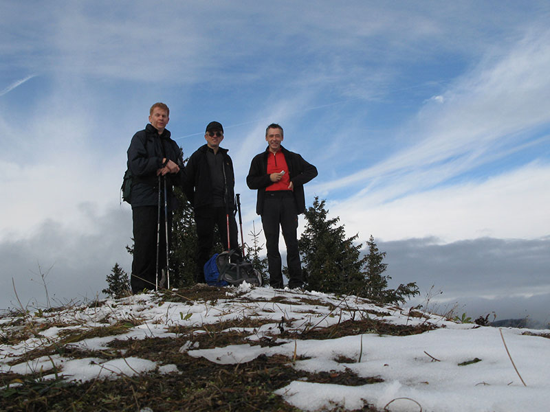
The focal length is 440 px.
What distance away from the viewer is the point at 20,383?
2.50m

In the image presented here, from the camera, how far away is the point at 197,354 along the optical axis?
9.08ft

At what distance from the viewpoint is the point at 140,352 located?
293cm

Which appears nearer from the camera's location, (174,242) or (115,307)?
(115,307)

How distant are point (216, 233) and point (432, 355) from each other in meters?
14.0

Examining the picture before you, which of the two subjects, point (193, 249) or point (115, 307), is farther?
point (193, 249)

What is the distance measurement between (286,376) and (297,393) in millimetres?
253

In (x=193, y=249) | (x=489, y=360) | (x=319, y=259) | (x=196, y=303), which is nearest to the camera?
(x=489, y=360)

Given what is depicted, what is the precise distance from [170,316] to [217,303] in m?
0.88

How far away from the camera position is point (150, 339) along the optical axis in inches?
129

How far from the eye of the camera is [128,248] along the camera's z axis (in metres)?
19.4

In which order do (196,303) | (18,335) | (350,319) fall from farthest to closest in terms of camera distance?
(196,303) → (18,335) → (350,319)

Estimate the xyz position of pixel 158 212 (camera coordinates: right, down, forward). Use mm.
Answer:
(-1885, 106, 7035)

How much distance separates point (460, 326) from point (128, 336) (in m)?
2.89

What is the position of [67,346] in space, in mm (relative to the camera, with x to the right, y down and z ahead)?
(-1491, 1011, 3129)

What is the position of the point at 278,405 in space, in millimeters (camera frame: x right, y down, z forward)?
(18, 940, 2047)

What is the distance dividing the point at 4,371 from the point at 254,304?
281 centimetres

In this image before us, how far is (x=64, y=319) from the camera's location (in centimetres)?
532

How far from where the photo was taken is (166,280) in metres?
7.54

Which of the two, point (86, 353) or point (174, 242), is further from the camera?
point (174, 242)

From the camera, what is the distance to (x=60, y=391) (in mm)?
2312

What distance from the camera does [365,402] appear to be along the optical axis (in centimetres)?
204

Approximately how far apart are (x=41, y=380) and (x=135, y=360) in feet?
1.67
